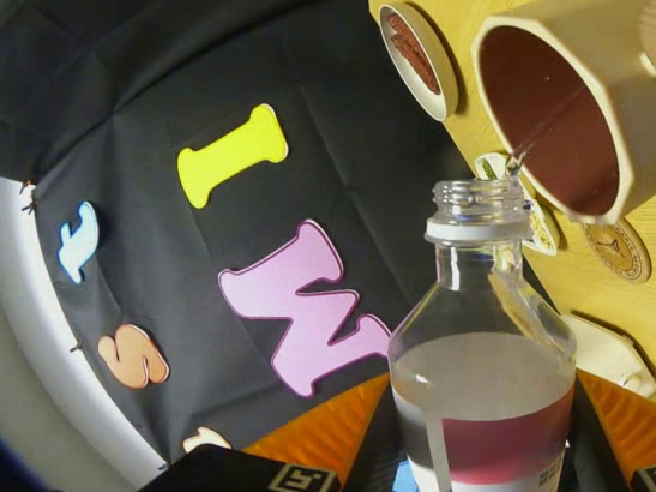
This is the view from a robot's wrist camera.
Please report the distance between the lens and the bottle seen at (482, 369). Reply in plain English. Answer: About 9.8 centimeters from the camera.
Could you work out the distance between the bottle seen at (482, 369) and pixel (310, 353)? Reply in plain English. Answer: About 78.0 centimeters.
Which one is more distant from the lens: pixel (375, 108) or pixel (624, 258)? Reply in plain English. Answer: It would be pixel (375, 108).
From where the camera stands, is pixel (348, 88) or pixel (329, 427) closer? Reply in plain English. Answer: The nearer one is pixel (329, 427).
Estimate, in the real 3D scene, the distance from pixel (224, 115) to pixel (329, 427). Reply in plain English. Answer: Just about 93.6 centimeters.
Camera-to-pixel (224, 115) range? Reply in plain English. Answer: It's roughly 91.0 centimeters from the lens.
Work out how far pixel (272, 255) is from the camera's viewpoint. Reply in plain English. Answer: About 86.0 centimeters from the camera.
